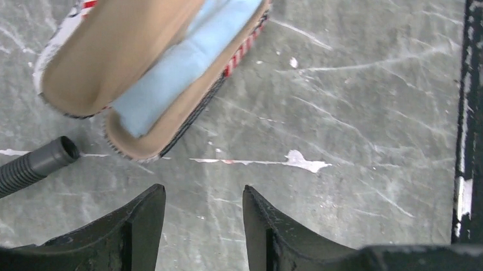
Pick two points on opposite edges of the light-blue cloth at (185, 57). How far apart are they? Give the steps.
True size ≈ 3.0 cm
Edge pixels: (173, 46), (203, 73)
Apparent size = √((203 - 173)² + (73 - 46)²) = 40 px
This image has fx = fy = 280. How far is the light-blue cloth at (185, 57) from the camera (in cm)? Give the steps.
Distance from the camera = focal length × true size / apparent size = 280 × 3.0 / 40 = 21.0 cm
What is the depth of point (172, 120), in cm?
20.2
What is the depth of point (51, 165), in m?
0.227
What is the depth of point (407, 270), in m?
0.032
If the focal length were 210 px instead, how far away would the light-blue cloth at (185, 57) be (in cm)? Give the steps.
Distance from the camera = focal length × true size / apparent size = 210 × 3.0 / 40 = 15.8 cm
